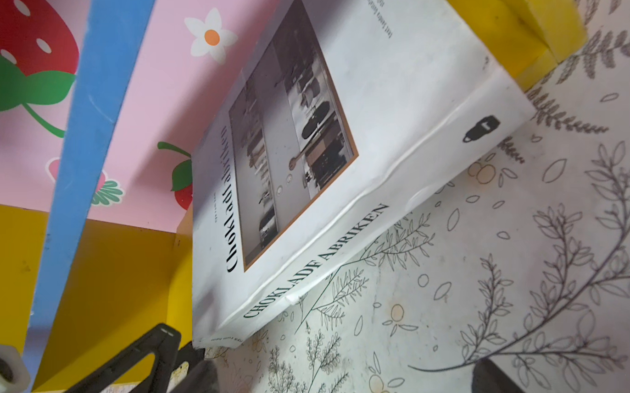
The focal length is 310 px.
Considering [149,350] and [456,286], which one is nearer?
[456,286]

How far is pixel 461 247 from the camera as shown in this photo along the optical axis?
0.464 ft

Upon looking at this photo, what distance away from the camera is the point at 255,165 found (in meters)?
0.226

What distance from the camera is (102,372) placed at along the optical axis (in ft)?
0.530

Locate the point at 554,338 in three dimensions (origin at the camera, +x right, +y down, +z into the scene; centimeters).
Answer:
(8.9, 4.9, 10.4)

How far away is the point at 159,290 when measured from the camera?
18.27 inches

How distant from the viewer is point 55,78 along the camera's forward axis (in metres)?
0.417

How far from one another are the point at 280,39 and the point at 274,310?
0.183m

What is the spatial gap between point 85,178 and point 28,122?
0.417 m

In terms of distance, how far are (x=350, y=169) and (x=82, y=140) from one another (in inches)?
4.10

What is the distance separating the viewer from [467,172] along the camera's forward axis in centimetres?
14.8

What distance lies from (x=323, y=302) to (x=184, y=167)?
0.413 m

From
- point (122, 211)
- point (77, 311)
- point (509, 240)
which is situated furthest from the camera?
point (122, 211)

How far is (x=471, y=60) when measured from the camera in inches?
4.08

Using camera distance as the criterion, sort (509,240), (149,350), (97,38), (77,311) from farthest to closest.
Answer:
(77,311) → (149,350) → (509,240) → (97,38)

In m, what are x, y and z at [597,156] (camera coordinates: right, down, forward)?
(0.107, -0.014, 0.106)

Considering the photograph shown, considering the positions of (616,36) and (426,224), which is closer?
(616,36)

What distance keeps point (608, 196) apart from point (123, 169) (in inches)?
23.30

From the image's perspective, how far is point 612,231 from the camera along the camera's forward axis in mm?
98

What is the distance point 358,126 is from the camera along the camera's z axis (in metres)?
0.144

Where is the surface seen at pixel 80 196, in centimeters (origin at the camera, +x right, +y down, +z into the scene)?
(-9.7, 0.0, 14.0)

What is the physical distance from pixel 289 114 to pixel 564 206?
15.3cm

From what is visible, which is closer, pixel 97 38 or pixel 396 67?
pixel 97 38
